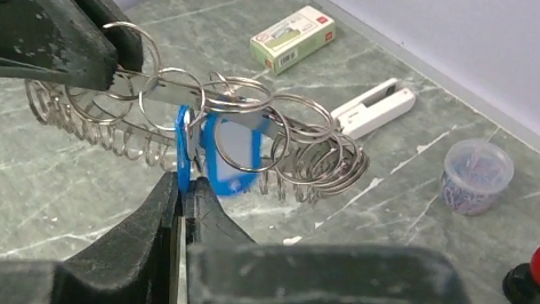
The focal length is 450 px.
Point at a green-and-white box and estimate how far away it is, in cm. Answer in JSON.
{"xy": [306, 30], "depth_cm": 62.7}
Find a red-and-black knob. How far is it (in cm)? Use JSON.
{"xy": [532, 286], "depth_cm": 38.8}
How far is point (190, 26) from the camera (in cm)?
73.0
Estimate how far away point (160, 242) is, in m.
0.088
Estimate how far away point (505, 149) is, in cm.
50.6
